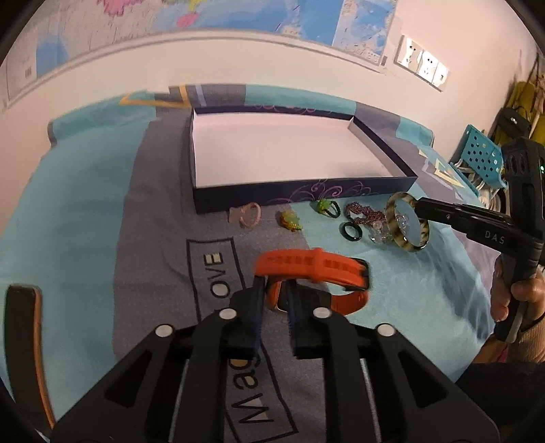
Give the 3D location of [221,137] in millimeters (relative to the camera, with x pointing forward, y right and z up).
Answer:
(268, -74, 114)

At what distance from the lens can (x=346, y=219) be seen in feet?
0.695

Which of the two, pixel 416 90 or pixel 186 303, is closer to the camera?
pixel 186 303

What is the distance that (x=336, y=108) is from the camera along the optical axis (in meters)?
0.401

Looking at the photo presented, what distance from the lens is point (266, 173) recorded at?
0.763ft

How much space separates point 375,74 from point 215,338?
0.552 m

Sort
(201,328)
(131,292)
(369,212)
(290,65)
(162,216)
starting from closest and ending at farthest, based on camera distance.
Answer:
(201,328), (131,292), (162,216), (369,212), (290,65)

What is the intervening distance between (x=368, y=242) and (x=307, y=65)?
35.8 centimetres

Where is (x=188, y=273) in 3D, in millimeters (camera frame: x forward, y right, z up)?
(144, -64, -40)

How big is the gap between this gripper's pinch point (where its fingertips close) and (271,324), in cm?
3.8

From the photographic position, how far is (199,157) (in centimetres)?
23.1

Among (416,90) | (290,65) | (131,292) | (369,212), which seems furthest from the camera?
(416,90)

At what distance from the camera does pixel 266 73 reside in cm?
33.0

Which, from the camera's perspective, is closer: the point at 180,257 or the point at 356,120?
the point at 180,257

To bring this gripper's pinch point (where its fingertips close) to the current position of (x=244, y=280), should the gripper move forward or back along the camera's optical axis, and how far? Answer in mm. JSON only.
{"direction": "forward", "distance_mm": 21}

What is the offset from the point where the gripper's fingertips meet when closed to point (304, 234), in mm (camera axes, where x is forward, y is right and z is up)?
(59, 27, 22)

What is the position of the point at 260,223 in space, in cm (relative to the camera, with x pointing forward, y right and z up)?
(18.8, -1.3, -0.3)

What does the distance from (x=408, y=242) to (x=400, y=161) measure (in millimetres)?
183

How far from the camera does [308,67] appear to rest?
336 millimetres

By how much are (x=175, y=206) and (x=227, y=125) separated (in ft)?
0.566

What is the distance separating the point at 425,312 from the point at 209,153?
0.301 m

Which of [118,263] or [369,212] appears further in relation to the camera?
[369,212]

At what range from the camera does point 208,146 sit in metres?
0.249

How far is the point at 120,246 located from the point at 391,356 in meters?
0.195

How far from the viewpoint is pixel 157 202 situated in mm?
180

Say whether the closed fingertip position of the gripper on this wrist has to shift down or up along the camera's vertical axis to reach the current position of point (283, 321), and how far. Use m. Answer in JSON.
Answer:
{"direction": "down", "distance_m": 0.037}

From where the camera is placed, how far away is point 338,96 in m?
0.398
